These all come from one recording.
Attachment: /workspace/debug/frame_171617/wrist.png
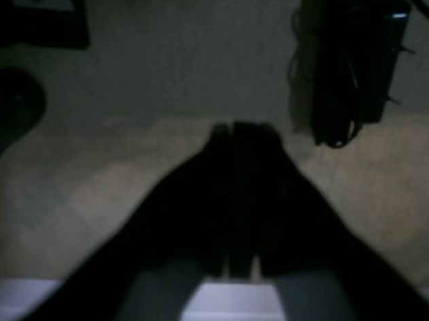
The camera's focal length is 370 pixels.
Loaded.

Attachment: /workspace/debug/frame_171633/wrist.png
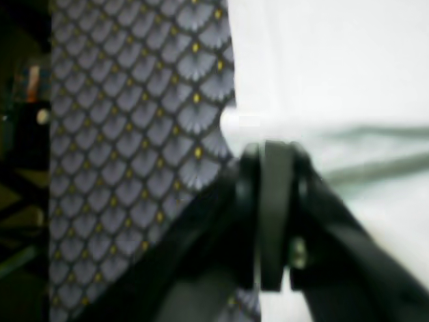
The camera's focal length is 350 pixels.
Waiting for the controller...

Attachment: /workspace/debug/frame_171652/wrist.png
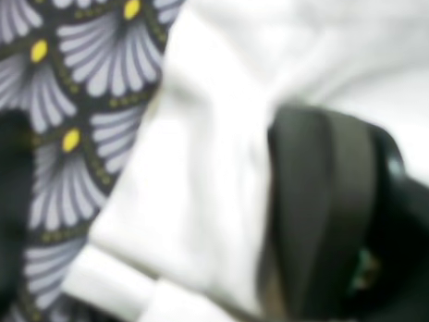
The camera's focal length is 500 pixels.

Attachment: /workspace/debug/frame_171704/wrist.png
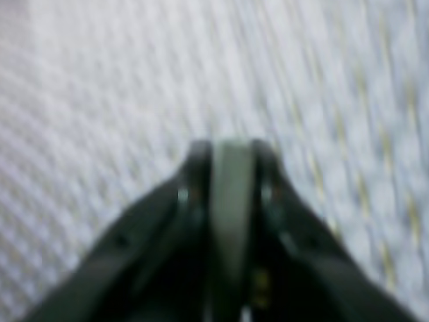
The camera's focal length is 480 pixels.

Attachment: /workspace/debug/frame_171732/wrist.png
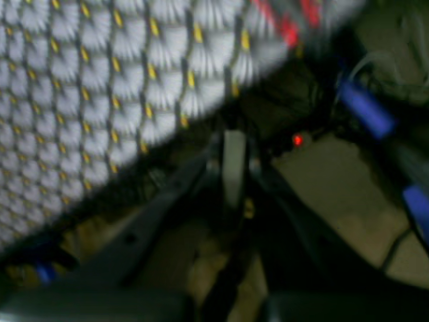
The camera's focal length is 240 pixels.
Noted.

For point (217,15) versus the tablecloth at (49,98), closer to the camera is point (217,15).
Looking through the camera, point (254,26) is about twelve centimetres away.
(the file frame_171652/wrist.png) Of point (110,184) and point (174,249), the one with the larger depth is point (110,184).
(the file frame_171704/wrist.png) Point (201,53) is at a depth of thirty-four centimetres.
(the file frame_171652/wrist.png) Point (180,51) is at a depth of twelve centimetres.
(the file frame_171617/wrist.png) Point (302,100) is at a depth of fifty-six centimetres.
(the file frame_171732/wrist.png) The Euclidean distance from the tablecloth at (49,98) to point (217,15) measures fourteen centimetres.
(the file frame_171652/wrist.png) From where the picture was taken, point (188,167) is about eleven centimetres away.
